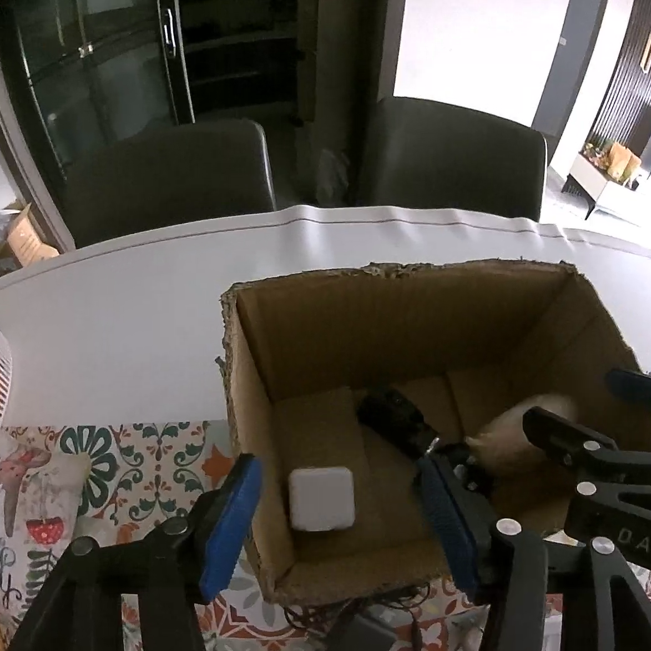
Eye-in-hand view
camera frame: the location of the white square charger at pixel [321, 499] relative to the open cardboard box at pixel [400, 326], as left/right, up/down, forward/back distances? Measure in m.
0.053 left, 0.117 down and 0.003 forward

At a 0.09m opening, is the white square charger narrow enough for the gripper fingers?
Yes.

